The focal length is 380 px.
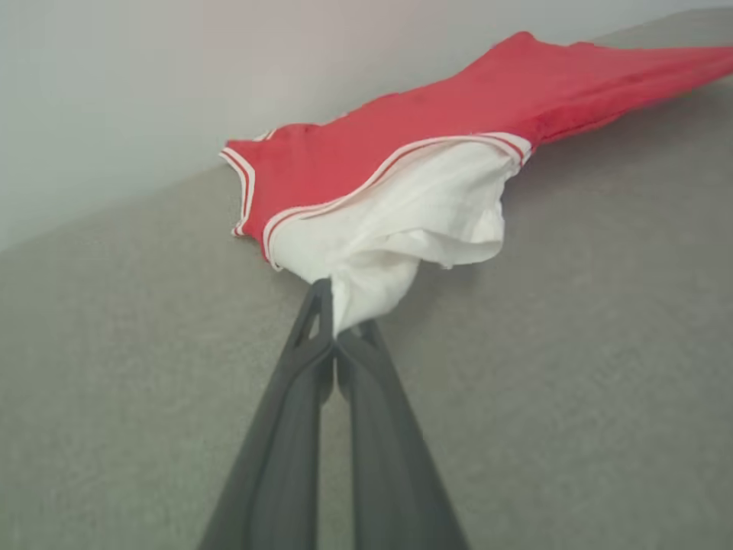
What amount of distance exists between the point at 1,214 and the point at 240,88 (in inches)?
14.65

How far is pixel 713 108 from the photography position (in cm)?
30.8

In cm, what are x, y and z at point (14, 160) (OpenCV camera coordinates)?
(-44.5, -14.4, 42.9)

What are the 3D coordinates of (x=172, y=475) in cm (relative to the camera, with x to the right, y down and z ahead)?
(-9.3, 9.6, 17.5)

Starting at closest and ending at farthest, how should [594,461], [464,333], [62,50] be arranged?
[594,461]
[464,333]
[62,50]

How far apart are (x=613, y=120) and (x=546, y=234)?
0.514 ft

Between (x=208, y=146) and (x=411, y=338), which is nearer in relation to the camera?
(x=411, y=338)

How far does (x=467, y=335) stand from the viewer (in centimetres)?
20.4

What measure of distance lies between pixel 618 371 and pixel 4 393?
1.163 feet

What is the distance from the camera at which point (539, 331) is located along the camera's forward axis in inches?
7.93

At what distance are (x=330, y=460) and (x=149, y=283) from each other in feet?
0.618

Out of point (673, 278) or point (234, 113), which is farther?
point (234, 113)

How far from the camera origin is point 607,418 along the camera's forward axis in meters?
0.172

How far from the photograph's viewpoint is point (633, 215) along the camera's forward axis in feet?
0.795

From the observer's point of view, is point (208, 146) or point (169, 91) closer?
point (169, 91)

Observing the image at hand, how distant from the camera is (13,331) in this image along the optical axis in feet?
0.836

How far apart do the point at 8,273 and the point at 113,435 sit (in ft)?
0.778

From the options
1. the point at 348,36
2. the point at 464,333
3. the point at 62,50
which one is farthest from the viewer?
the point at 348,36

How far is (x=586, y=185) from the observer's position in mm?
265

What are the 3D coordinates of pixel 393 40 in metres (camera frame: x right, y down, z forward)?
(0.037, -0.323, 0.500)

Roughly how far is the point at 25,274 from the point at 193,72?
29.7cm

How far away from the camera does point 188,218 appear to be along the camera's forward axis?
31.2 centimetres

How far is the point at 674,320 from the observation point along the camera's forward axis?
196 mm
